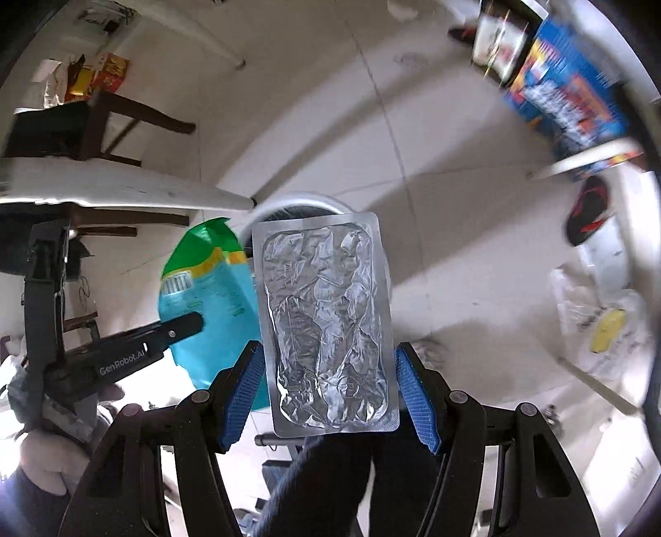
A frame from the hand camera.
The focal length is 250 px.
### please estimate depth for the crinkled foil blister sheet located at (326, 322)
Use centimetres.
11.1cm.

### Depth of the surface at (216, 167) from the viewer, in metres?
0.678m.

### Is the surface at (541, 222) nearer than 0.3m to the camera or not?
No.

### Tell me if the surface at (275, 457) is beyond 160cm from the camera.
No.

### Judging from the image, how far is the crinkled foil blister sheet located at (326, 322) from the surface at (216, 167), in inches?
29.9in.

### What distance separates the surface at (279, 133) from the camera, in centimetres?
60.1cm.

